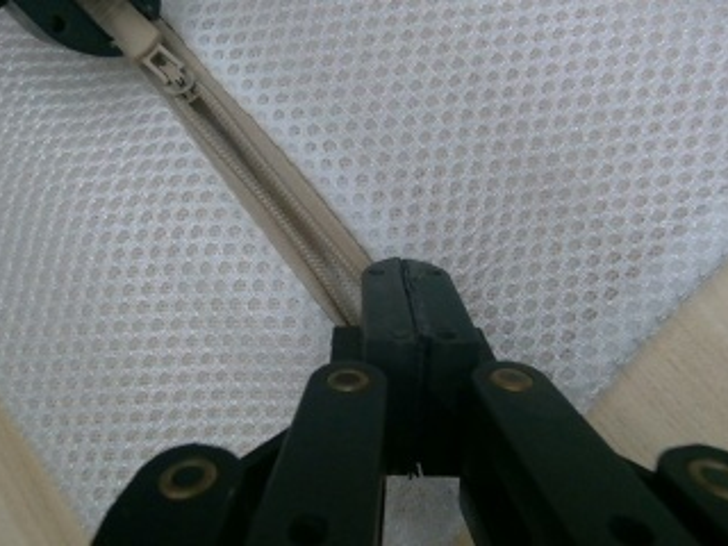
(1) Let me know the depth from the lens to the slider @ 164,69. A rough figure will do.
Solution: Approximately 12 cm
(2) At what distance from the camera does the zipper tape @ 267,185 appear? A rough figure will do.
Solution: Approximately 12 cm
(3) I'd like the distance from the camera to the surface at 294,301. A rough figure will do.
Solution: Approximately 11 cm
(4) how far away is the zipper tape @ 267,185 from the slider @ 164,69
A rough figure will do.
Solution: Approximately 4 cm
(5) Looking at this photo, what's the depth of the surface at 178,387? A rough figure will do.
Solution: Approximately 11 cm
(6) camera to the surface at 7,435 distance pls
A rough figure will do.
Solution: Approximately 11 cm
